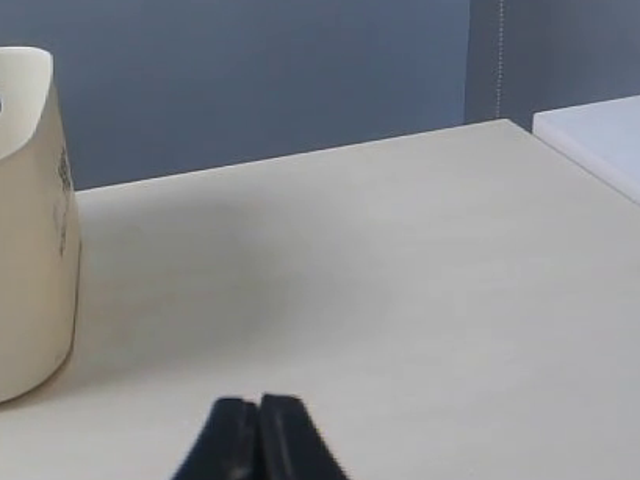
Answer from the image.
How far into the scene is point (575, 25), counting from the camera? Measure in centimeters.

It's 96.2cm away.

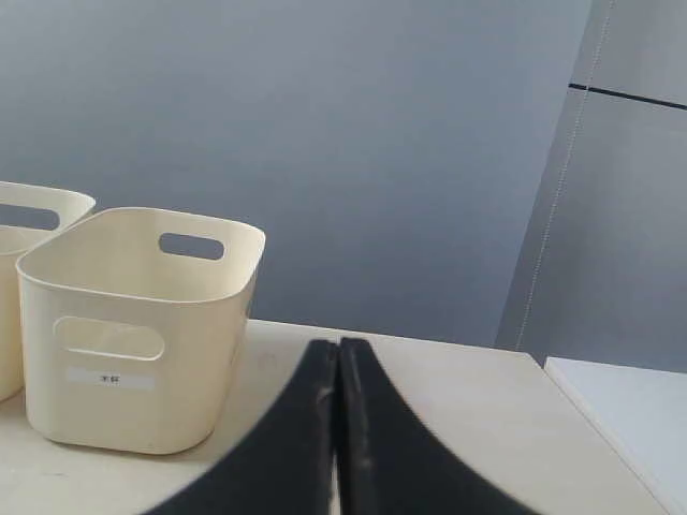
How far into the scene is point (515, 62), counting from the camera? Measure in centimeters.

It's 94.1cm away.

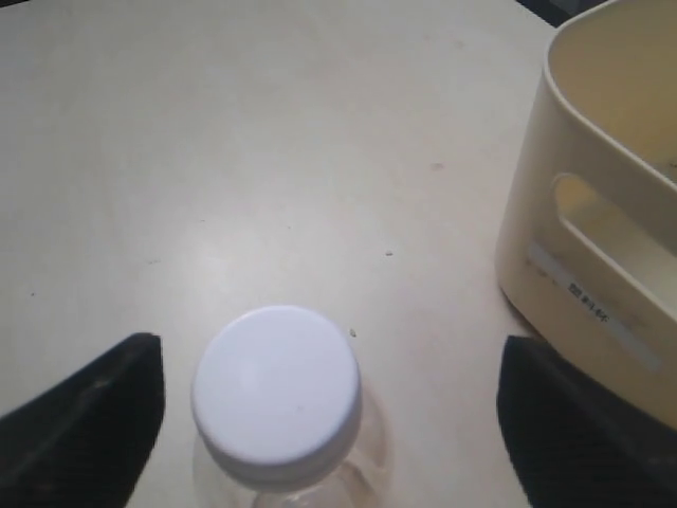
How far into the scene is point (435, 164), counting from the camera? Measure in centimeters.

It's 38.2cm away.

